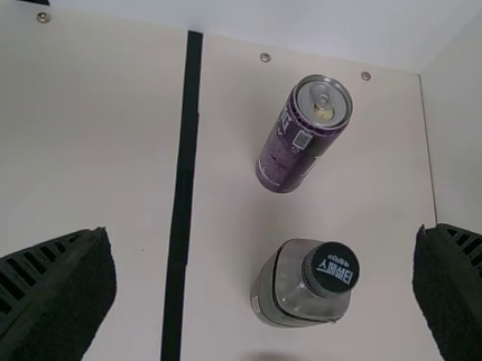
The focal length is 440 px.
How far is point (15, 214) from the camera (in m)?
0.420
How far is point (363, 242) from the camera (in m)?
0.520
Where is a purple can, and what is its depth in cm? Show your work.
Position in the image: (315, 114)
Opposite edges: (279, 116), (323, 151)
Apparent size = sqrt((323 - 279)**2 + (151 - 116)**2) = 56 px
Physical size ~ 5.0 cm
Depth = focal length * physical size / apparent size = 440 * 5.0 / 56 = 39.3 cm
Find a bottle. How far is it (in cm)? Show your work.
Position in the image: (303, 286)
Opposite edges: (305, 239), (305, 325)
Apparent size = 325 - 239 = 86 px
Physical size ~ 7.0 cm
Depth = focal length * physical size / apparent size = 440 * 7.0 / 86 = 35.8 cm
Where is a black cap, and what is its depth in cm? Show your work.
Position in the image: (331, 266)
Opposite edges: (307, 281), (356, 256)
Apparent size = sqrt((356 - 307)**2 + (281 - 256)**2) = 55 px
Physical size ~ 4.1 cm
Depth = focal length * physical size / apparent size = 440 * 4.1 / 55 = 32.8 cm
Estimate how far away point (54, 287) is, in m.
0.086
